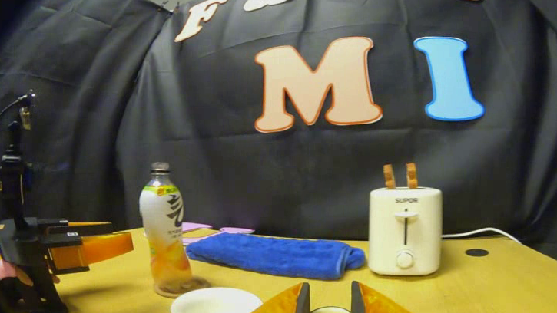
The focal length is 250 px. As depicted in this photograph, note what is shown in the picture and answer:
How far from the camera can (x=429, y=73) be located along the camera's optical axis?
22.34 inches

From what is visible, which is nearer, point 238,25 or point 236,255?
point 236,255

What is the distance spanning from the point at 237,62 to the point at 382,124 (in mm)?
596

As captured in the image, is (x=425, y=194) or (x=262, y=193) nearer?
(x=425, y=194)

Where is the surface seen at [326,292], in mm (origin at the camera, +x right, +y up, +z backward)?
(64, -240, -324)

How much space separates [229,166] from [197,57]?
58.5 cm

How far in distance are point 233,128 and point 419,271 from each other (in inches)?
28.90

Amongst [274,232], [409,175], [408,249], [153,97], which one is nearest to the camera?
[408,249]

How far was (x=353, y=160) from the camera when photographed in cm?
67.1

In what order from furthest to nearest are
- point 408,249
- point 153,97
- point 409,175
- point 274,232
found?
point 153,97 > point 274,232 > point 409,175 > point 408,249

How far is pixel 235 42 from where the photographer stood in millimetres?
904

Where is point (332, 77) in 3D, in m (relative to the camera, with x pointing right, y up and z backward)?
(0.153, 0.279, -0.709)

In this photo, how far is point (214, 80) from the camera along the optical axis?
91.3 cm

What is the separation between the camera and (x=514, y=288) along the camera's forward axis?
0.587 ft

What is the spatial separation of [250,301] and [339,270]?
0.758ft

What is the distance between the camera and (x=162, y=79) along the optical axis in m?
1.060

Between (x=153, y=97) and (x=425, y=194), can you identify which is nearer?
(x=425, y=194)

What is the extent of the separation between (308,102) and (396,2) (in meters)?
0.539

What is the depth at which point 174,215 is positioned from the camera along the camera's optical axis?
1.027 ft

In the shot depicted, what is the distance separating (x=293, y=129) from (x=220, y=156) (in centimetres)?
28.6

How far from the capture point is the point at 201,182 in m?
0.892

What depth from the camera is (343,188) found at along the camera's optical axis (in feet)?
2.263

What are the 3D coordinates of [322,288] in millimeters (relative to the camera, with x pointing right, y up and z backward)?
(61, -240, -339)
